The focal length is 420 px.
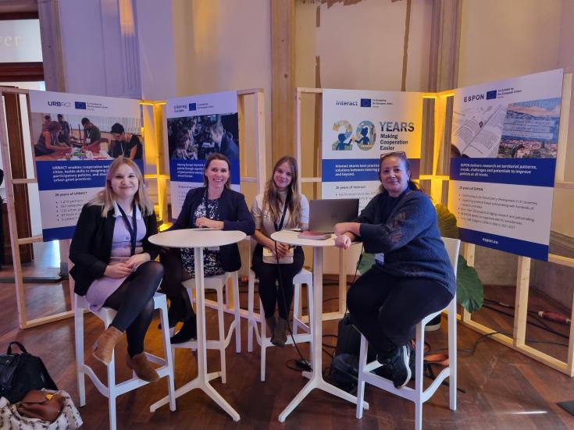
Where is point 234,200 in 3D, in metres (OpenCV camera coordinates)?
(-0.33, -0.09, 2.64)

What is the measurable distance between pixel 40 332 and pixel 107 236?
1600 millimetres

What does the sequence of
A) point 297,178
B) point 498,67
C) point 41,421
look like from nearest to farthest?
1. point 41,421
2. point 297,178
3. point 498,67

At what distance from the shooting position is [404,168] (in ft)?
6.97

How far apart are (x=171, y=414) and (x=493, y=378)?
6.03 ft

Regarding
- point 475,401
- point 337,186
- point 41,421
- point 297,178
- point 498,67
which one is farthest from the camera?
point 498,67

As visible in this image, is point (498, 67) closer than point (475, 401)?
No

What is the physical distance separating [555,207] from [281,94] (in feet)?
8.90

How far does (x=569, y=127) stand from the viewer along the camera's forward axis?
3564 millimetres

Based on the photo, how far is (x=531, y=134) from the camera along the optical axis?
2.57 m

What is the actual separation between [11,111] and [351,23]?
3861 mm

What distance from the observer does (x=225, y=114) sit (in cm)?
319

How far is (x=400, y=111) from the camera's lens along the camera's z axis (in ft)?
10.6

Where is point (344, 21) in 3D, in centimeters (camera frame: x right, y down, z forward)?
(56, -187, 406)

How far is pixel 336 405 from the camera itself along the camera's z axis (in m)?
2.22

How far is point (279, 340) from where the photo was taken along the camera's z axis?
243 cm

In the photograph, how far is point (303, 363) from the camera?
2617mm

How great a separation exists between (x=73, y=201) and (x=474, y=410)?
10.1 ft

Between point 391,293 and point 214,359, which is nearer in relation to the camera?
point 391,293

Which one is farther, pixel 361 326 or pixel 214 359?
pixel 214 359

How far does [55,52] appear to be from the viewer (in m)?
4.26

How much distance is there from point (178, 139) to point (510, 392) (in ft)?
9.57

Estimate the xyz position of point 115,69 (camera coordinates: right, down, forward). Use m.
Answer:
(-1.73, -1.48, 4.27)
